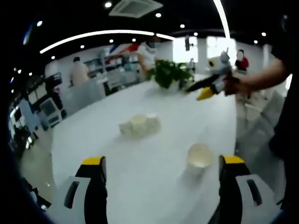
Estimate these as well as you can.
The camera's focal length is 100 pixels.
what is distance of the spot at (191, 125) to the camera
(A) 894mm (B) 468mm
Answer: B
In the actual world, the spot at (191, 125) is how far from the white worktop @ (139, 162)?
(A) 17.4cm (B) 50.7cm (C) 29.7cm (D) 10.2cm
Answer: C
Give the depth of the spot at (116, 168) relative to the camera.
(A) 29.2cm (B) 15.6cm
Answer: A
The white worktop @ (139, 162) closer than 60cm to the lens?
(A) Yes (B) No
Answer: A
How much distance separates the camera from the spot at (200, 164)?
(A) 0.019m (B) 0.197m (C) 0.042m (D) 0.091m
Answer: B
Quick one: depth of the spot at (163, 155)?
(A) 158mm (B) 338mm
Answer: B
